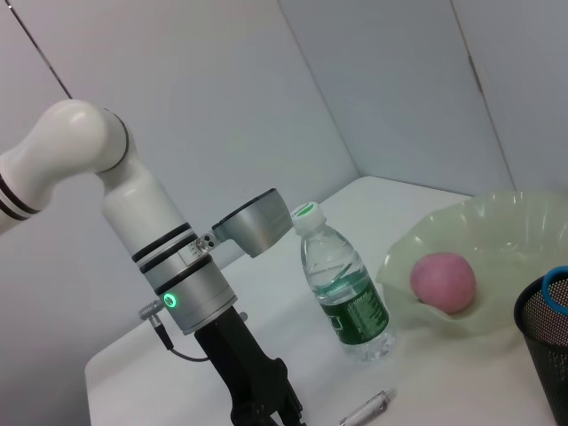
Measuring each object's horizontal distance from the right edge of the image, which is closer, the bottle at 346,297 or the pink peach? the pink peach
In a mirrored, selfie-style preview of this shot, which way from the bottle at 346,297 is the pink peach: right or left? left
